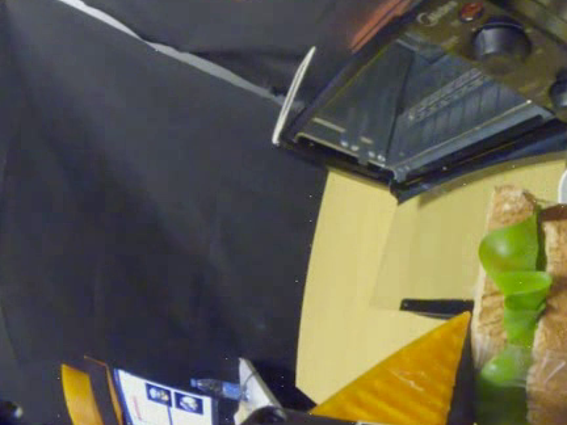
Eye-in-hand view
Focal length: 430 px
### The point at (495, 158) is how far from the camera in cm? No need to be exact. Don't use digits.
Thirty-five centimetres

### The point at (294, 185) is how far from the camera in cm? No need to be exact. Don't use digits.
One hundred thirty centimetres

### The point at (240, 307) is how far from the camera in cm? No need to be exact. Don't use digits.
One hundred forty-two centimetres

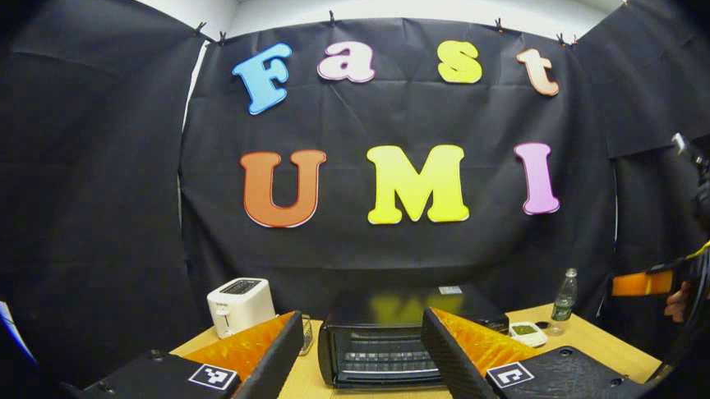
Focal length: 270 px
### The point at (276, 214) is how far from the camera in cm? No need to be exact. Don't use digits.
Eighty-three centimetres

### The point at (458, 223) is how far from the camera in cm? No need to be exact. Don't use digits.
Seventy-eight centimetres

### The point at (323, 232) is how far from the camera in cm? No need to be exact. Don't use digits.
Eighty-one centimetres

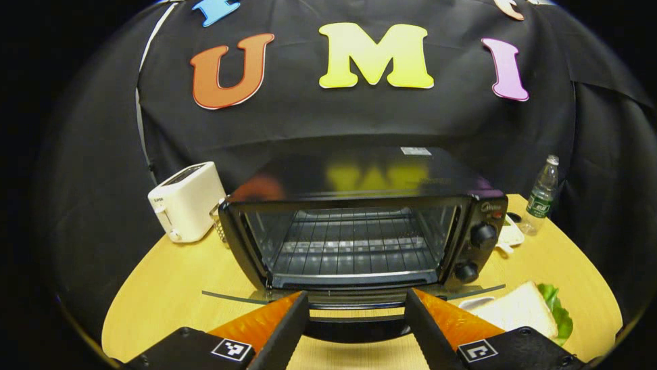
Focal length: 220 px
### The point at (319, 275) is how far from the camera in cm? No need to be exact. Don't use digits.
Twenty-eight centimetres

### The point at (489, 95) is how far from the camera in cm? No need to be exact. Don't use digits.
Forty-seven centimetres

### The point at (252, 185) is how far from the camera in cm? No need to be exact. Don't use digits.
Twenty-five centimetres

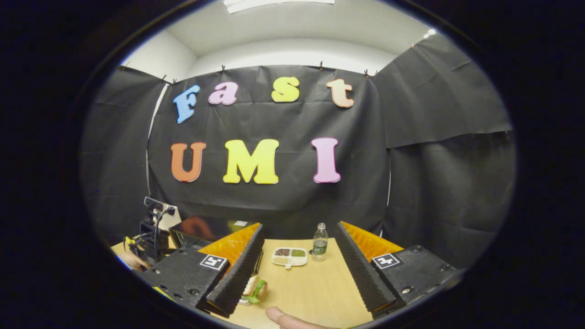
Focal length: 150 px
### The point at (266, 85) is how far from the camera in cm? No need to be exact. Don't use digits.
Ninety-one centimetres

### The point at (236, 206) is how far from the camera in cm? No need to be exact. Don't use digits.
Eighty-six centimetres

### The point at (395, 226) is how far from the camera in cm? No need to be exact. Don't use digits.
Seventy-seven centimetres

